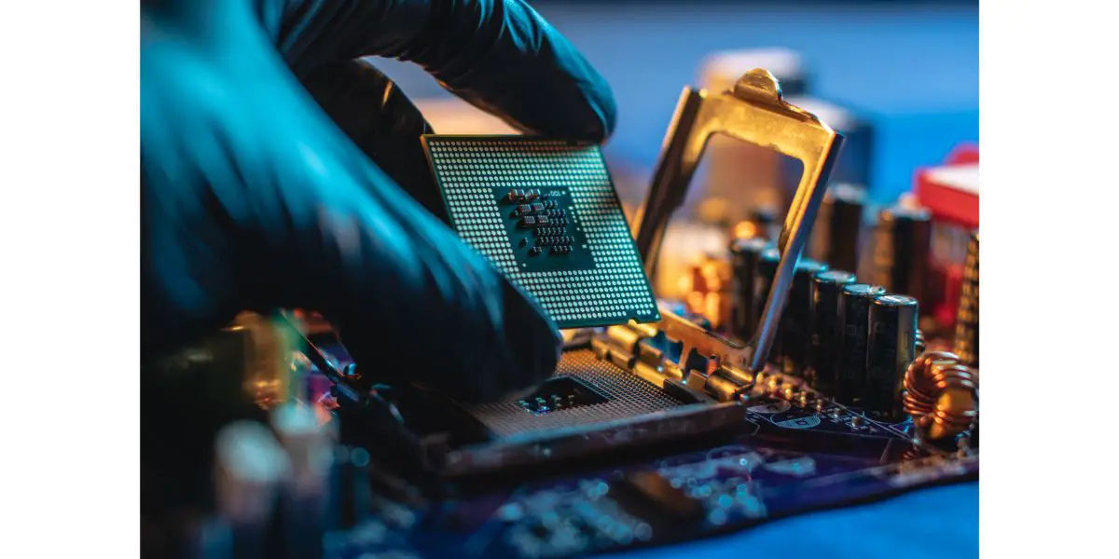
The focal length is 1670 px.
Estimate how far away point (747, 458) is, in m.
0.269
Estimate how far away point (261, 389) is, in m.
0.277
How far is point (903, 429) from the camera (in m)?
0.282
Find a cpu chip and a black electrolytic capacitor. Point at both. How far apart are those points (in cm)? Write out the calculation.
Cpu chip: at (546, 224), depth ≈ 29.0 cm
Black electrolytic capacitor: at (969, 307), depth ≈ 31.9 cm
Gap in the image plane ≈ 8.2 cm
Depth gap = 31.9 - 29.0 = 2.9 cm
Straight-line distance = √(gap in the image plane² + depth gap²) = √(8.2² + 2.9²) = 8.7 cm
